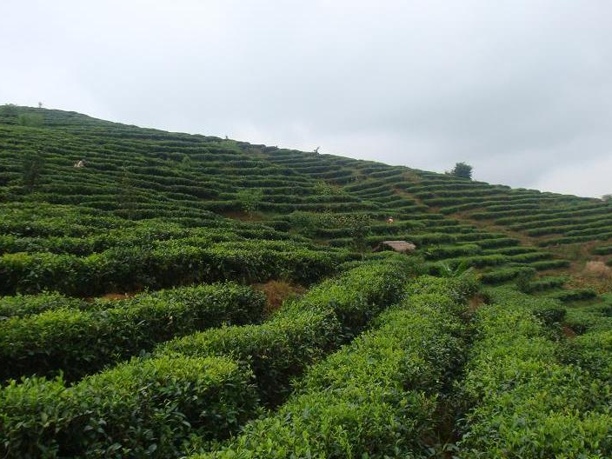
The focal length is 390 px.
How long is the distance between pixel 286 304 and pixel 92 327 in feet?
17.7

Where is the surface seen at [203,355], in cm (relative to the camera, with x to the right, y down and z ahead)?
(-180, 224, 692)

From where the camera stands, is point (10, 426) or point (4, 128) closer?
point (10, 426)

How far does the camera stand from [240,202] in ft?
102

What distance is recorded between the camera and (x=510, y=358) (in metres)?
7.66

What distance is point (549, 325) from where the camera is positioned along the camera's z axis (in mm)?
13731

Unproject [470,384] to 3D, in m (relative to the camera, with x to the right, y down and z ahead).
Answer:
(2.98, 2.81, 6.94)

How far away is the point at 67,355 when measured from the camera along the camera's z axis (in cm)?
706

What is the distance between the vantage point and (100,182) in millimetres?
27056

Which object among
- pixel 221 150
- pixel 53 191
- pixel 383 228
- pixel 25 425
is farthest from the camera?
pixel 221 150

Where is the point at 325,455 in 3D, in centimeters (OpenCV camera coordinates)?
(22, 252, 432)

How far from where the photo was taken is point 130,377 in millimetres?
5598

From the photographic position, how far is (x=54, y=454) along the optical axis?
4279mm

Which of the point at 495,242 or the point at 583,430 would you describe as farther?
the point at 495,242

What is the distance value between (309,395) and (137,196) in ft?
73.9

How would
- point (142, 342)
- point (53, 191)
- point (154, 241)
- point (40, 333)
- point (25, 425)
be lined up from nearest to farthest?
1. point (25, 425)
2. point (40, 333)
3. point (142, 342)
4. point (154, 241)
5. point (53, 191)

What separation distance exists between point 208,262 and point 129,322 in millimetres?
4931

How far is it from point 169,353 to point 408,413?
423 centimetres

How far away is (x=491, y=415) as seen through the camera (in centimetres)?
573

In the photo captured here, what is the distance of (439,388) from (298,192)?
32851mm

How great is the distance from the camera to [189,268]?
12640mm

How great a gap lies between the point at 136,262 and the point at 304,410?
863 centimetres
